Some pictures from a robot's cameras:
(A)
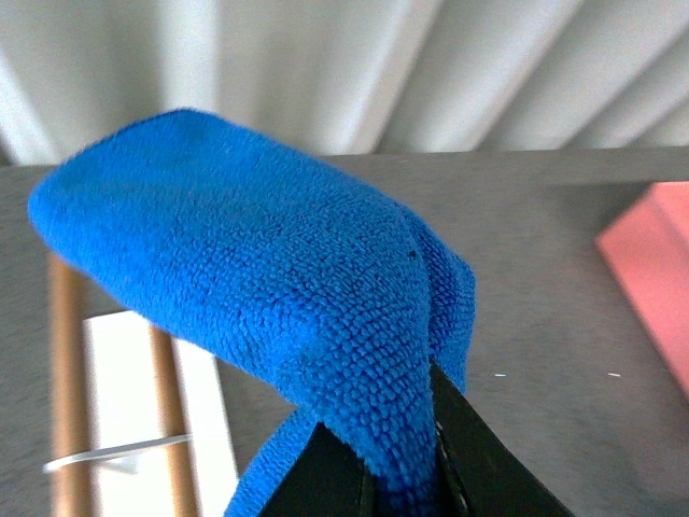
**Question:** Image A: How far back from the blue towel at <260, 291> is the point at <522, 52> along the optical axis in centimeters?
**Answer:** 34.9 cm farther.

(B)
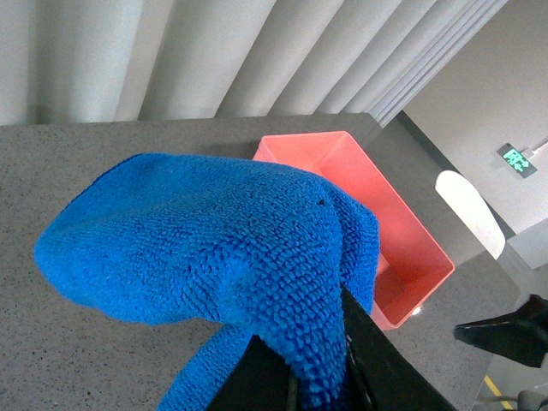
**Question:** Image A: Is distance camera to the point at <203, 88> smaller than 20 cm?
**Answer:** No.

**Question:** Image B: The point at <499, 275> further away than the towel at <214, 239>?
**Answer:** Yes.

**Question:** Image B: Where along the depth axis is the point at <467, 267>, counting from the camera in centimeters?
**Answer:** 84.7 cm, roughly.

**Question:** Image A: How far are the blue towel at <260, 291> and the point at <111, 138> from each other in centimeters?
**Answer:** They're about 10.1 cm apart.

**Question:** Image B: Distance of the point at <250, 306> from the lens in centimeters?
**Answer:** Close to 7.1 cm.

